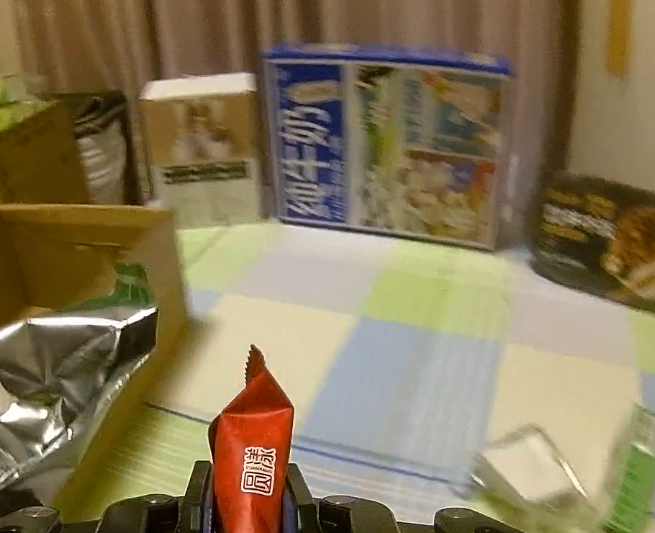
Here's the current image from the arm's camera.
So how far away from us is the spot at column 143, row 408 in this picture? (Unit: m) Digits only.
0.419

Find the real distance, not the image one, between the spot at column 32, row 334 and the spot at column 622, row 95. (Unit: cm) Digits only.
108.9

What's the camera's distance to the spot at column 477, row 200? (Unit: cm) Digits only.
62.1

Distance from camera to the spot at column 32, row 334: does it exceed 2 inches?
yes

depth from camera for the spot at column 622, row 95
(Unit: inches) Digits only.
36.0

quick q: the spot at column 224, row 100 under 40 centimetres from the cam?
no

